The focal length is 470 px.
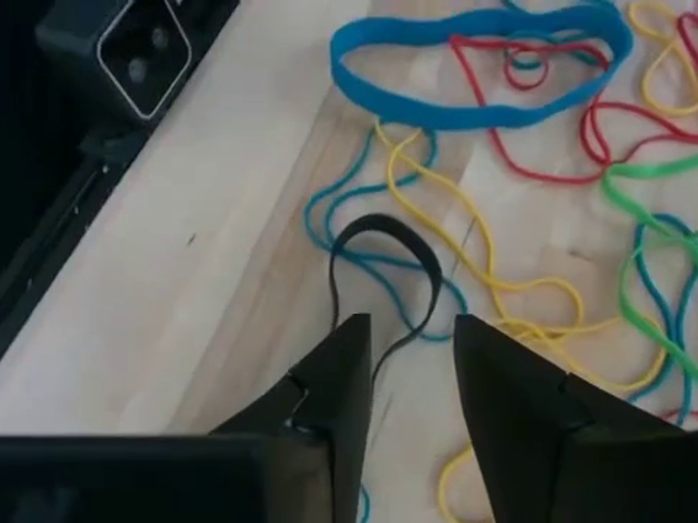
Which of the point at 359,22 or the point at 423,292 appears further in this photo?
the point at 359,22

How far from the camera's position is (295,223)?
21.0cm

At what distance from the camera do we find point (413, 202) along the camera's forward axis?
21.3 cm

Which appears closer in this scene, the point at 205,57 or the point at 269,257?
the point at 269,257

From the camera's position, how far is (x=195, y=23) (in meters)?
0.237

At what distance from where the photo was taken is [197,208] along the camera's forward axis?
0.212 meters

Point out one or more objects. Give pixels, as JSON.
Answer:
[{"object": "thin black band", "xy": [384, 276]}]

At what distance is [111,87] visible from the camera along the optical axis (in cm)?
18.9

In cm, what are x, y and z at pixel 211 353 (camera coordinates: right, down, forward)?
(-5.4, 3.7, 19.1)

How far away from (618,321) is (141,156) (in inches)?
8.80

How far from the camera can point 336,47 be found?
226mm

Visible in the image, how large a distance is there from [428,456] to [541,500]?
120mm

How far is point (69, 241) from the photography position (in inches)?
8.14

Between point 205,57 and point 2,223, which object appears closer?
point 2,223

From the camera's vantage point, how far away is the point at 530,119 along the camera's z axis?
21.5cm

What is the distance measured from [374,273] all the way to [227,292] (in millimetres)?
61

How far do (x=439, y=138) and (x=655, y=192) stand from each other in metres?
0.106

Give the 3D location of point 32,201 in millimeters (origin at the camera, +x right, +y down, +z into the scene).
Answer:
(-136, -26, 212)
